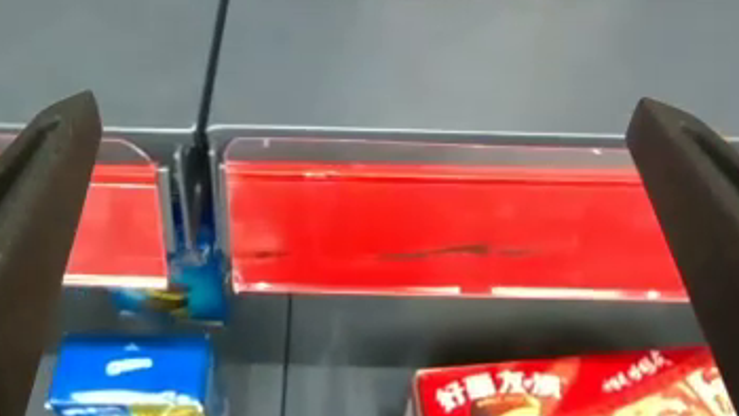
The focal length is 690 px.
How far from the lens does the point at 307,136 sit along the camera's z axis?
0.616 ft

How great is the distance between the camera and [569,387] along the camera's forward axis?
459 mm

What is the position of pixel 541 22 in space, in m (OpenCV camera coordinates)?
(0.054, -0.058, 0.216)

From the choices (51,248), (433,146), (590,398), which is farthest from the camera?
(590,398)

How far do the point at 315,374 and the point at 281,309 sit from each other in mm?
59

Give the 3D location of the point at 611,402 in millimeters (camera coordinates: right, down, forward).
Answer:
(150, 120, 456)

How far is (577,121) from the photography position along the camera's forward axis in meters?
0.195

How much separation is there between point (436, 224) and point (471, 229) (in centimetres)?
1.0

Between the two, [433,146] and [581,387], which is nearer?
[433,146]

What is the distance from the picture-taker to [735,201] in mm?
100

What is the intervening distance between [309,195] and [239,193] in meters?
0.019

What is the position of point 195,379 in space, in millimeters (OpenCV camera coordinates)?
(-109, 106, 434)

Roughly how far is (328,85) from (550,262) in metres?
0.084

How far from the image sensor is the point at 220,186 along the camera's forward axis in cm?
19.1

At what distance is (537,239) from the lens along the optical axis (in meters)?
0.204

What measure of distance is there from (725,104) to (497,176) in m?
0.070

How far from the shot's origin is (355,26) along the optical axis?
21.2cm

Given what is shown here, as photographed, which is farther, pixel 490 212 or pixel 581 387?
pixel 581 387

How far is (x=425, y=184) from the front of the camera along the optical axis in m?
0.192

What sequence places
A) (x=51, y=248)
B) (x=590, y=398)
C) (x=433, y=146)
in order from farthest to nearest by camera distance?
(x=590, y=398) → (x=433, y=146) → (x=51, y=248)

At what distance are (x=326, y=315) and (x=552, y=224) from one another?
1.258ft

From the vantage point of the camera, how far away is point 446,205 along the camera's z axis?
0.643 feet

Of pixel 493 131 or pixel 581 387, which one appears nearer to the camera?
pixel 493 131
